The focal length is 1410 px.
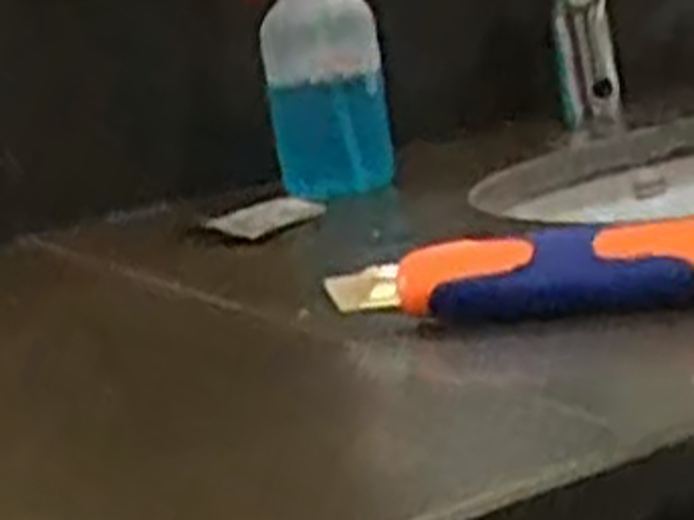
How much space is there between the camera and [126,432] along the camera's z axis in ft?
1.797

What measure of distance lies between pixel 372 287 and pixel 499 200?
37.7 centimetres

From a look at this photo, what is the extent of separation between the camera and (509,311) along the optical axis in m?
0.478

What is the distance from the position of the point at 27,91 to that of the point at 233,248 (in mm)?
219

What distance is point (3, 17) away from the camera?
2.677ft

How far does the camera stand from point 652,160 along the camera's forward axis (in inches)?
35.88

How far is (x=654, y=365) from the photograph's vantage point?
483mm

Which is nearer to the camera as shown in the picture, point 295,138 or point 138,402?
point 138,402

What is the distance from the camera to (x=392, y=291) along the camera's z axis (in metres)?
0.502

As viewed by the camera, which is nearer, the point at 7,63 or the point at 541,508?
the point at 541,508

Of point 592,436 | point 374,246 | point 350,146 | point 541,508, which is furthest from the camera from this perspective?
point 350,146

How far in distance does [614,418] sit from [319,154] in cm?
35.7

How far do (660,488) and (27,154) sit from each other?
59.6 cm

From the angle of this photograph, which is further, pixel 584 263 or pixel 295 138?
pixel 295 138

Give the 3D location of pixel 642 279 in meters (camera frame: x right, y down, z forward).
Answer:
(0.095, 0.006, 0.462)

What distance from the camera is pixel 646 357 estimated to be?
0.479m

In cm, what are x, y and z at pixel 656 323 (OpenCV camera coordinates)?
(10.0, 2.1, 46.7)

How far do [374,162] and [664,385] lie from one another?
1.201 feet

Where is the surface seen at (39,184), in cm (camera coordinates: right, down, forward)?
(-19.9, -4.9, 90.3)

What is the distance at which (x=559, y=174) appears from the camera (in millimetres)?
891

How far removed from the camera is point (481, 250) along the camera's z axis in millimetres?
482

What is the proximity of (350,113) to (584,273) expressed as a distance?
0.362m

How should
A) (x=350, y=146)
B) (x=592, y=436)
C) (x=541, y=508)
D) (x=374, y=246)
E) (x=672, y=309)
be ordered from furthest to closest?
(x=350, y=146) > (x=374, y=246) > (x=592, y=436) > (x=672, y=309) > (x=541, y=508)
